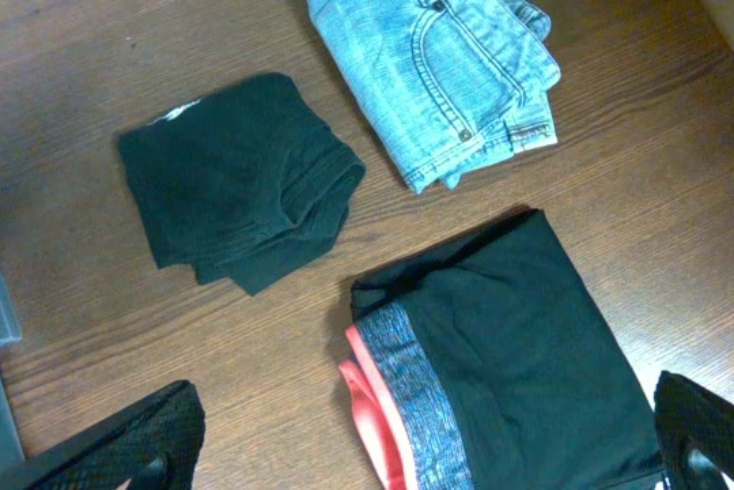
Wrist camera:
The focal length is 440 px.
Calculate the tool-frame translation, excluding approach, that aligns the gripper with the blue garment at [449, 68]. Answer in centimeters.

It's 2.9 centimeters to the right and 5.2 centimeters up in the gripper's frame.

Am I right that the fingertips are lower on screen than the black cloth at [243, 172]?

Yes.

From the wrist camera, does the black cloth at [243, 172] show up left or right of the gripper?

Confirmed: left.

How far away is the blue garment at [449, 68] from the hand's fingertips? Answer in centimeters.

It measures 31.1 centimeters.

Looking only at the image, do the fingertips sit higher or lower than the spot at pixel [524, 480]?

The fingertips are higher in the image.

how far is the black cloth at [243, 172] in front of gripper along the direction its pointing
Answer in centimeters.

The black cloth at [243, 172] is 25.5 centimeters ahead.

